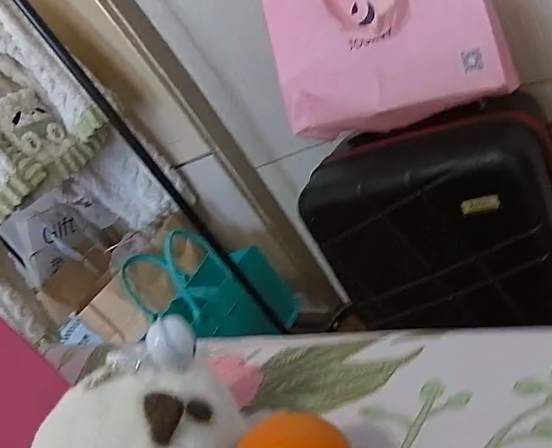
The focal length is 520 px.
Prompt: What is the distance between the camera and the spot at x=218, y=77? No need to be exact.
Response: Looks like 37 in.

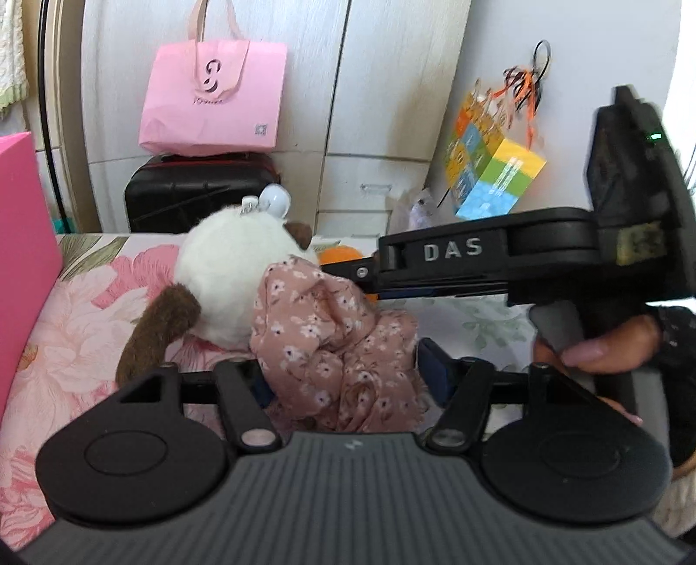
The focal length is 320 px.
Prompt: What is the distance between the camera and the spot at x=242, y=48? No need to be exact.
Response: Looks like 22 in.

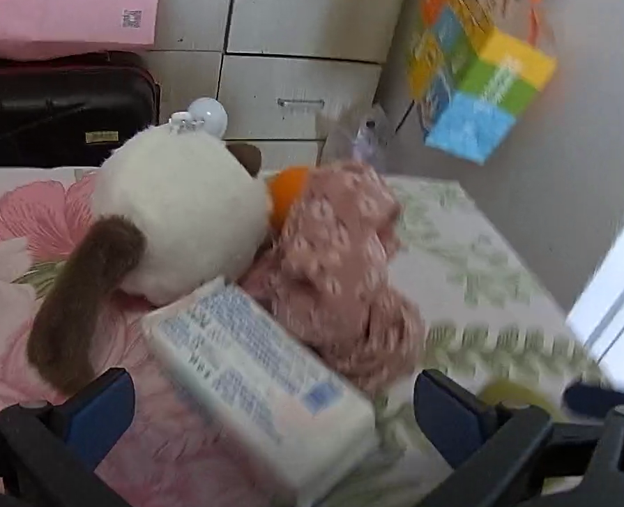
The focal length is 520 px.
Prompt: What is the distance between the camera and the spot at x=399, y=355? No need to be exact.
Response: Looks like 7 in.

